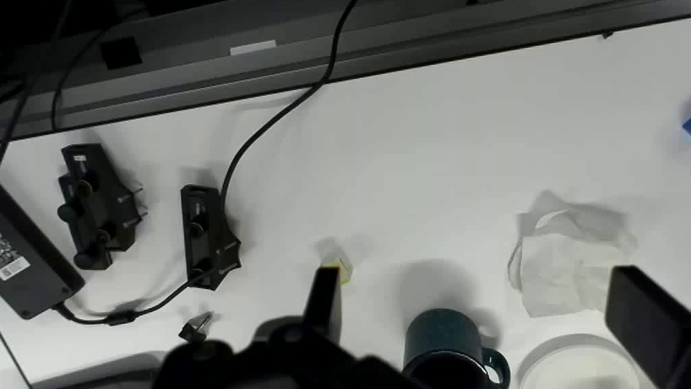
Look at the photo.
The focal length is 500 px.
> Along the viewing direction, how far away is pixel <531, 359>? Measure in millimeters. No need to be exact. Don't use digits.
Six hundred twenty-five millimetres
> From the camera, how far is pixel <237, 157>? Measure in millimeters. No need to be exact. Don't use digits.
Five hundred seventy-three millimetres
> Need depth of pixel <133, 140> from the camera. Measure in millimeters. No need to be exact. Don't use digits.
Six hundred two millimetres
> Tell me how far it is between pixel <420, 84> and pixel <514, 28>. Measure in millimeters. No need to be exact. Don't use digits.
One hundred eight millimetres
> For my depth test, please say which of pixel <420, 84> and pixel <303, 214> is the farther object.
Pixel <303, 214>
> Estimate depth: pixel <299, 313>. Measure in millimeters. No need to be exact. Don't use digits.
Six hundred sixty millimetres
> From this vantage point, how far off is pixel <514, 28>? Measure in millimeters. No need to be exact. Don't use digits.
Four hundred ninety-nine millimetres
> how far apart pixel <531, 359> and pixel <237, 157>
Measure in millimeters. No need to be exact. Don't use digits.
Four hundred forty-five millimetres
